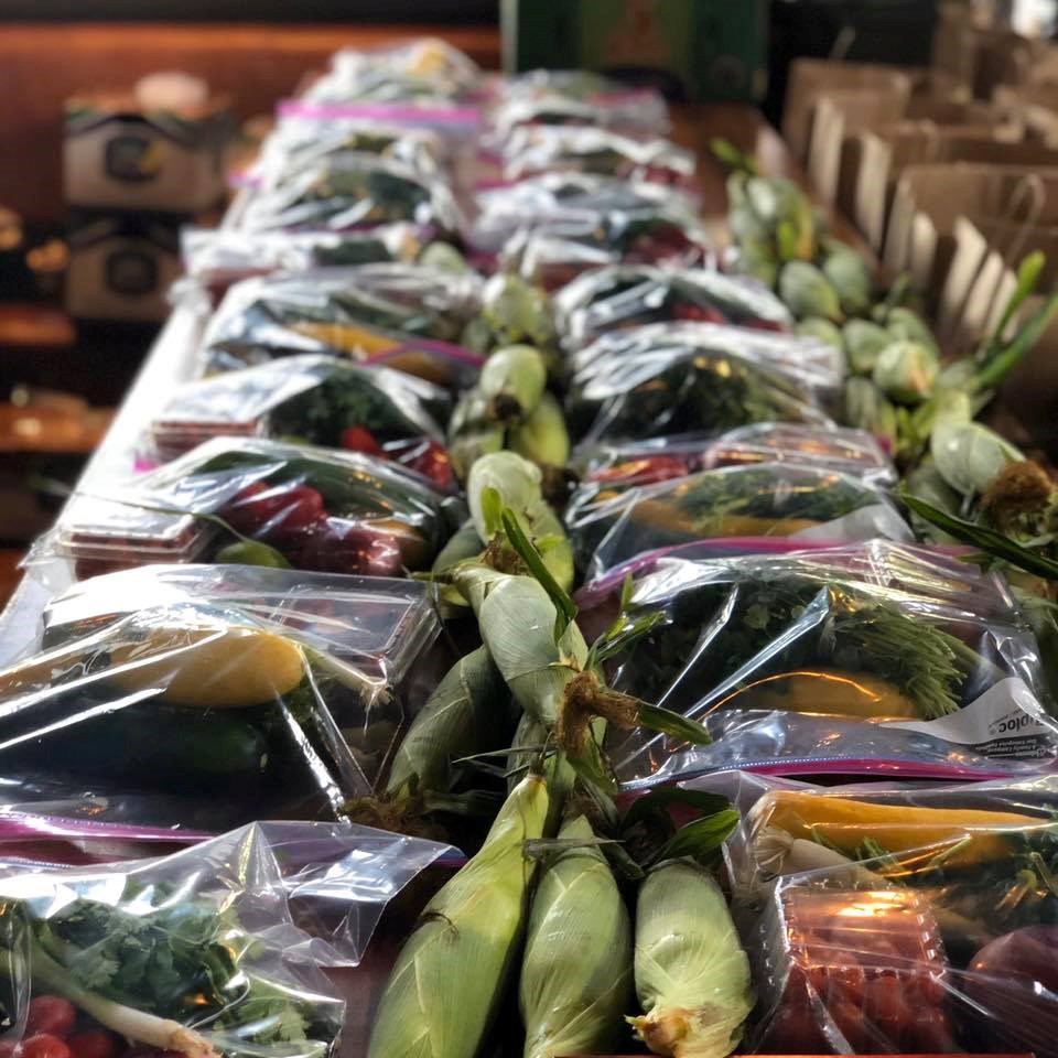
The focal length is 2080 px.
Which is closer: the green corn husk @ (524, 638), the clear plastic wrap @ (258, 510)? the green corn husk
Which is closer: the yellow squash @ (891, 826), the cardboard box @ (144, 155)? the yellow squash
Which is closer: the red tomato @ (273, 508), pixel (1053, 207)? the red tomato @ (273, 508)
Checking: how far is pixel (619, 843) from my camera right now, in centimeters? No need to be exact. roughly 151cm
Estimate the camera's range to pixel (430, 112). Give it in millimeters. roughly 3517mm
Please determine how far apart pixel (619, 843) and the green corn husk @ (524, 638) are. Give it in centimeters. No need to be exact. roughly 19cm
